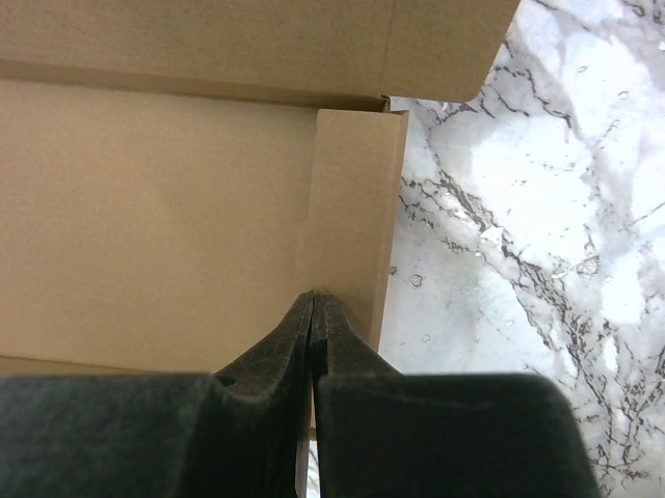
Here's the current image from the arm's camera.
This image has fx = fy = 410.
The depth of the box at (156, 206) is 16.9 centimeters.
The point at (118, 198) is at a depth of 16.9 centimeters.
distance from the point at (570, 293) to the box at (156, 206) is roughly 18.0 centimeters
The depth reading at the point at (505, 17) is 10.2 centimeters.
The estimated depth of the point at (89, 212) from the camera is 17.1 centimeters.
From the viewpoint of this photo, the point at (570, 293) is 17.6 centimeters away.
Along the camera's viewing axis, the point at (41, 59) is 13.0 centimeters out.
